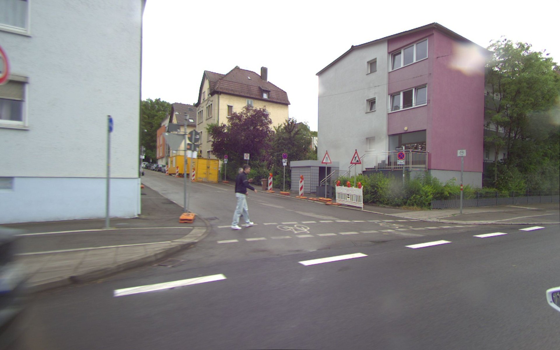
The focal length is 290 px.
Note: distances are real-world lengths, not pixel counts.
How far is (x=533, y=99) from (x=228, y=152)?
92.5ft

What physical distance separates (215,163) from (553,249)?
29340 mm

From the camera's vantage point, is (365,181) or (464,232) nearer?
(464,232)

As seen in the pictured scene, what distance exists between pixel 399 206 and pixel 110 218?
1280cm

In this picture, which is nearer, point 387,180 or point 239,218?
point 239,218

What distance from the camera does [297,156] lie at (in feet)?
82.5

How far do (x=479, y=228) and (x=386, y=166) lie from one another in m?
8.97

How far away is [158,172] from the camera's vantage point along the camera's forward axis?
43860mm

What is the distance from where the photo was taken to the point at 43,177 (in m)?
8.58

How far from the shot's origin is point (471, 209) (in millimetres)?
13842

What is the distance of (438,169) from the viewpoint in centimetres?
1749

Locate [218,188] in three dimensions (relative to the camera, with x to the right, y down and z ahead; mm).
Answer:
(-4832, 846, 21790)

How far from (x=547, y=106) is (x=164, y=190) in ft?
81.3

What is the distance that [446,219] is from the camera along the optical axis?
37.7ft

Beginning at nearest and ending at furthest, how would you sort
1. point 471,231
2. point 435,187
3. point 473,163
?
point 471,231, point 435,187, point 473,163

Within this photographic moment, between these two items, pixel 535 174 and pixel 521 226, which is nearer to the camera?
pixel 521 226

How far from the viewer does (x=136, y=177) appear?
33.6 ft

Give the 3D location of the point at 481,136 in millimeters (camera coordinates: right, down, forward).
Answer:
(16680, -3280, 24025)

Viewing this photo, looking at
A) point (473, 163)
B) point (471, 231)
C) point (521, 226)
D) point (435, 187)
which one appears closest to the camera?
point (471, 231)

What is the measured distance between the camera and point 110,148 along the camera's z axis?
943cm

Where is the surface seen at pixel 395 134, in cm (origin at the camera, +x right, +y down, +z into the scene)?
(763, -275, 1928)

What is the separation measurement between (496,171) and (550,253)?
18.4 meters

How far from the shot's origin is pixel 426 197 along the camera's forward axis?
49.7ft
